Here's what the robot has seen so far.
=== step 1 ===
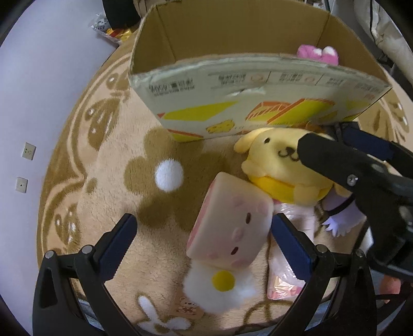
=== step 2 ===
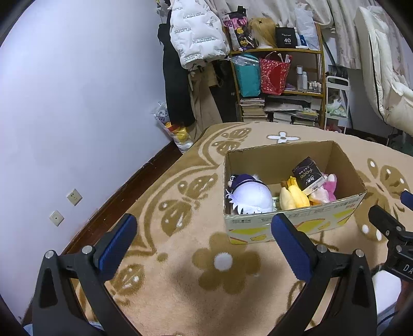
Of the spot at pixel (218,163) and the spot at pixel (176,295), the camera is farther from the spot at pixel (218,163).
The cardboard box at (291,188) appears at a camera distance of 23.1 centimetres.
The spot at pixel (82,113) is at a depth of 74.4 centimetres.
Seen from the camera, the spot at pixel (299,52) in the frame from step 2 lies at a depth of 71.9 centimetres.
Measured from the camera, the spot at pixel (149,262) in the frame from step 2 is 26.4 centimetres away.
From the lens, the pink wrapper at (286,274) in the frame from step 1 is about 11.2 centimetres away.
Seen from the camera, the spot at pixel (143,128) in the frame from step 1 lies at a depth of 18.8 centimetres.
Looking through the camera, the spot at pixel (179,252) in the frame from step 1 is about 14.8 centimetres away.
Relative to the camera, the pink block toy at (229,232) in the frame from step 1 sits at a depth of 10.3 centimetres.
